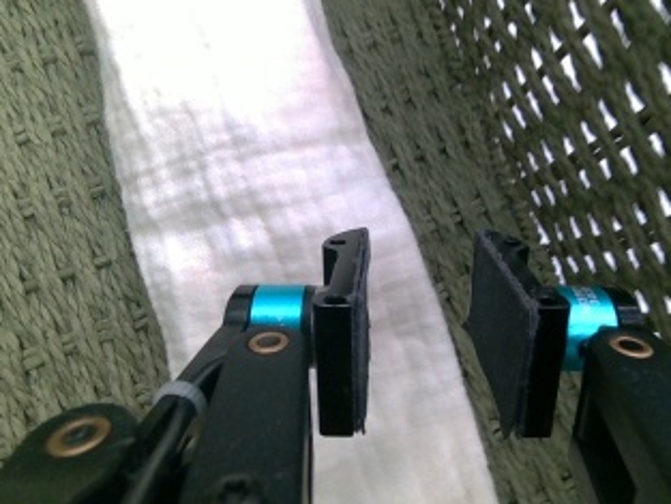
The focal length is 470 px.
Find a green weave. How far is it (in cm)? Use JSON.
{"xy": [41, 344], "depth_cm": 13.9}
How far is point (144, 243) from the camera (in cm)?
14.9
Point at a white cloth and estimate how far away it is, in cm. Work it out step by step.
Location: (249, 172)
Edge pixels: (149, 288), (401, 210)
Span in the image = √((401 − 149)² + (288 − 210)²) = 264 px
True span ≈ 8.7 cm
Depth = focal length × true span / span in the image = 470 × 8.7 / 264 = 15.5 cm
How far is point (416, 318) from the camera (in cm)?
16.1
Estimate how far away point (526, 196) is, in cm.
17.0
